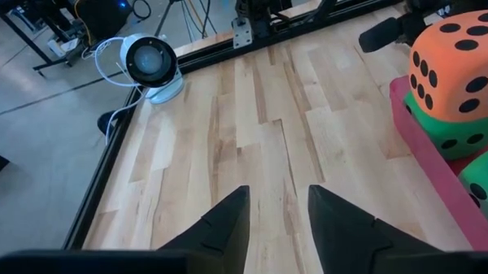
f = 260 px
From the camera's view, which side of the gripper is the orange-red die @ <472, 93> on, right or left? -> Right
If the image were cropped to keep only x >= width / 2, would the green die @ <459, 138> be cut out? -> No
Which of the green die @ <459, 138> or the orange-red die @ <472, 93> has the larger y coordinate if y increases upward in the image? -> The orange-red die
Should a rope on the orange-red die @ <472, 93> be pulled leftwards to centre it in the frame? -> Yes
